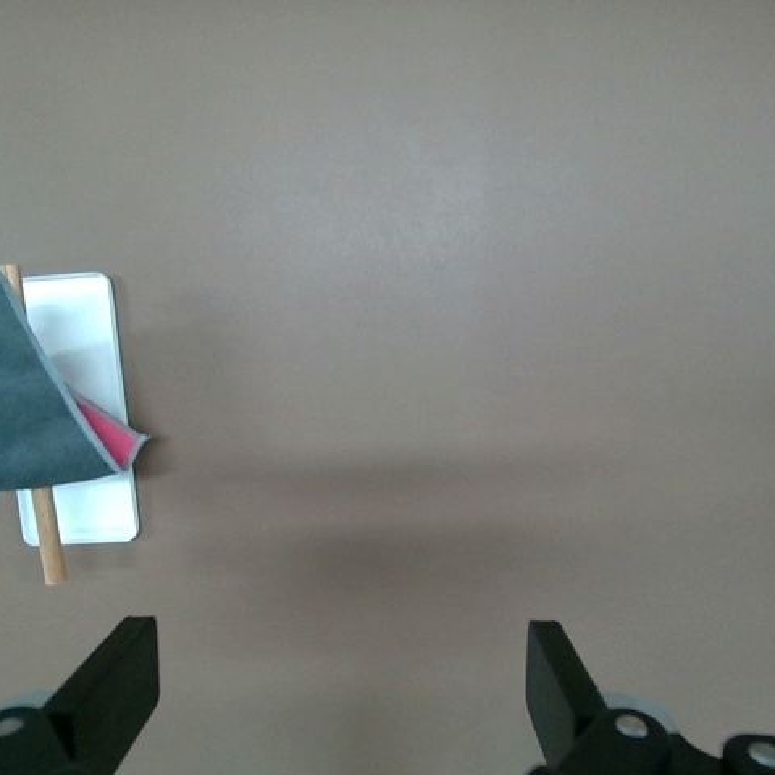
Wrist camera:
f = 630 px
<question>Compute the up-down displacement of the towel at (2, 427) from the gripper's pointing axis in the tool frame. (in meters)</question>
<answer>0.016 metres up.</answer>
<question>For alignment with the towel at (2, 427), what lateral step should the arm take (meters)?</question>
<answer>0.258 metres left.</answer>
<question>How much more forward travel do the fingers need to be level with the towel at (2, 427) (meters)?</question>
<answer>0.272 metres.</answer>
